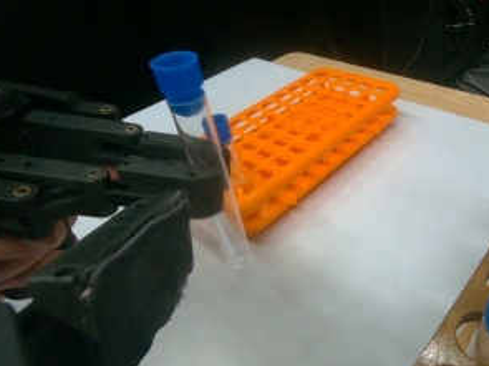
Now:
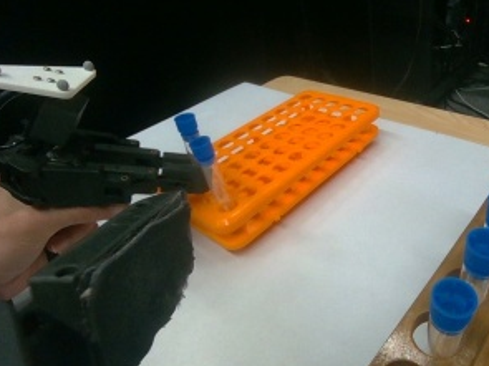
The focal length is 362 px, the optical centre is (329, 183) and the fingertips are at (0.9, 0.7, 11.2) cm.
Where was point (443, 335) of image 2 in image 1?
out of view
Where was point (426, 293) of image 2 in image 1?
[470, 293]
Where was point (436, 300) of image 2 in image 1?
out of view
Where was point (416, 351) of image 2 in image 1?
[462, 356]
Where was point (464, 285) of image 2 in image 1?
out of view
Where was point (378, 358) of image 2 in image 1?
[421, 363]
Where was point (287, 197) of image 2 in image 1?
[304, 181]
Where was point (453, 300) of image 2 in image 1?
out of view
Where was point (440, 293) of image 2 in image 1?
out of view
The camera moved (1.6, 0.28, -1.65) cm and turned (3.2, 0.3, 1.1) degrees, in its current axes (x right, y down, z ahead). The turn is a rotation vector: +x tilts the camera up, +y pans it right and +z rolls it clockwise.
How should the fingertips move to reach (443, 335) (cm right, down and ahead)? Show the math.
In image 1: out of view, so can't triangulate
Estimated depth ≈ 13.9 cm
Right of the camera = (x − centre x) × depth ÷ focal length = (443 − 329) × 13.9 ÷ 362 = 4.4 cm
Down from the camera = (y − centre y) × depth ÷ focal length = (335 − 183) × 13.9 ÷ 362 = 5.8 cm
From the fingertips = (right, down, depth) − fingertips = (4.4, 5.8, 13.9) − (0.9, 0.7, 11.2) = (3.5, 5.1, 2.7) cm
Would closing now pinch that exact spot? no
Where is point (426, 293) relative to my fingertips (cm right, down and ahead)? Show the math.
In image 1: (470, 293)
Lens distortion: small
Without the rotation = (470, 293) rotated by (-3.2, -0.3, -1.1) degrees = (473, 312)
Disparity in x = 473 − 426 = 47 px
Pixels from centre = 473 − 329 = 144 px
Depth = (focal length × move right − pixels from centre × move ahead) ÷ disparity = (362 × 1.6 − 144 × (-1.65)) ÷ 47 = (579.2 − (-237.6)) ÷ 47 = 816.8 ÷ 47 = 17.4 cm
Right of the camera = (x − centre x) × depth ÷ focal length = (426 − 329) × 17.4 ÷ 362 = 4.7 cm
Down from the camera = (y − centre y) × depth ÷ focal length = (293 − 183) × 17.4 ÷ 362 = 5.3 cm
From the fingertips = (right, down, depth) − fingertips = (4.7, 5.3, 17.4) − (0.9, 0.7, 11.2) = (3.8, 4.6, 6.2) cm
Would closing now pinch that exact spot? no
